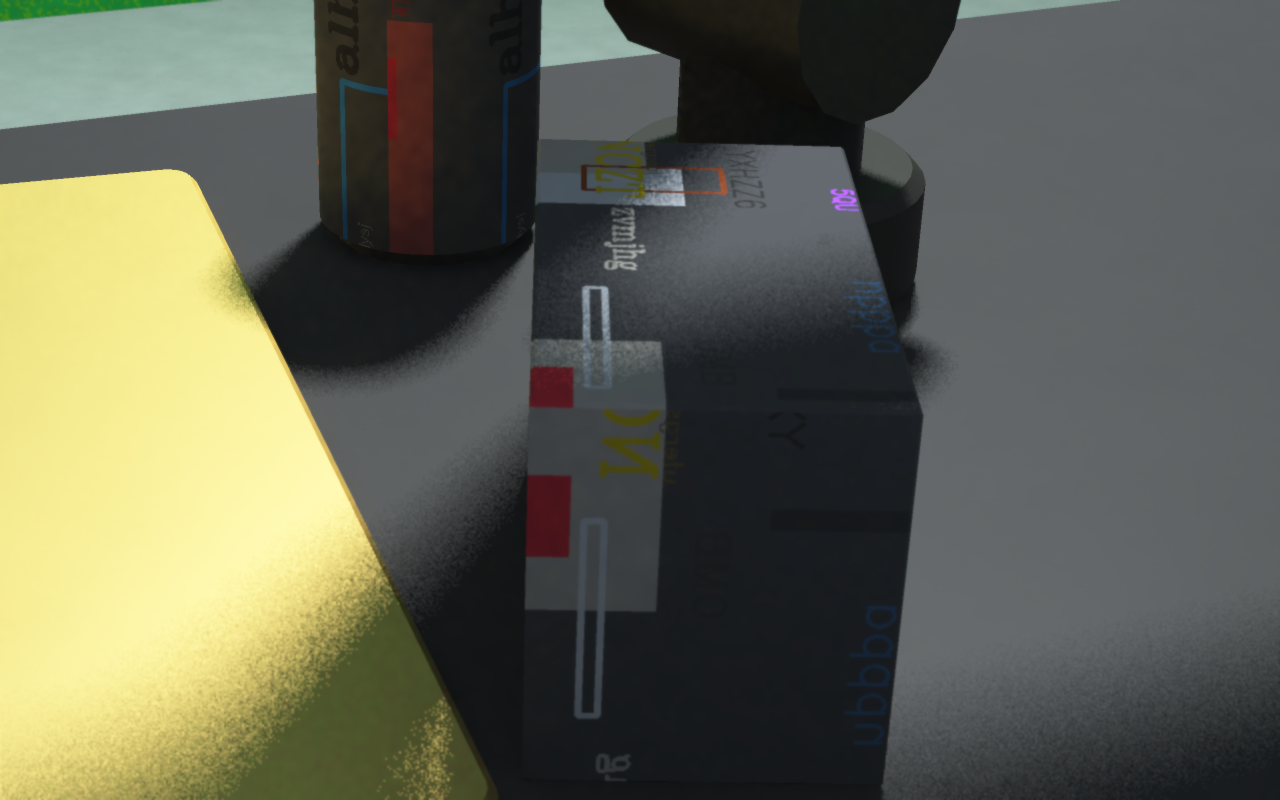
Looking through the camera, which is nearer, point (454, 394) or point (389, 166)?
point (454, 394)

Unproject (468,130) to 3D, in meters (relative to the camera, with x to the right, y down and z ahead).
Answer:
(-0.048, -0.075, 0.629)

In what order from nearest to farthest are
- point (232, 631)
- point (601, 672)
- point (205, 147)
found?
1. point (601, 672)
2. point (232, 631)
3. point (205, 147)

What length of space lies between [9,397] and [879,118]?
34.3 centimetres

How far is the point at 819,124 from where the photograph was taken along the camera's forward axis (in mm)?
612

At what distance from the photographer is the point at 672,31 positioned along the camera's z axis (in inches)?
24.03

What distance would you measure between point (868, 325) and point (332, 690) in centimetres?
12.6

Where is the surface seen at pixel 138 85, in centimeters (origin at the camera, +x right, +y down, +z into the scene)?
(-74.7, -46.8, 336.6)

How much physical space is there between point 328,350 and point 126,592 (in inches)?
5.64

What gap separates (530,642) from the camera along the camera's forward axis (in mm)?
422

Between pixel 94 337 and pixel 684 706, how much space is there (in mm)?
219

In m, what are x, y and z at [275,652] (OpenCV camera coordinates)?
(-0.073, 0.050, 0.452)

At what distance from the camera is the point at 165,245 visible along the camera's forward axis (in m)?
0.63

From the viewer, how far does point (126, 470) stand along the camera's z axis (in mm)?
514

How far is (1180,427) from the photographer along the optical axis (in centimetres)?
58.0

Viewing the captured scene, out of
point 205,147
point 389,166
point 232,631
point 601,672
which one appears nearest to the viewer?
point 601,672

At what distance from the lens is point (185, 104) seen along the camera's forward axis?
3302mm

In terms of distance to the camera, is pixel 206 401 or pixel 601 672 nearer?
pixel 601 672

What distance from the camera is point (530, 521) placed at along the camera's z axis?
410mm

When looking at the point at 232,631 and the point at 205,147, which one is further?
the point at 205,147

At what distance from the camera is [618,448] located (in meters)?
0.40

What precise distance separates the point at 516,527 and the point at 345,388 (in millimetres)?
82
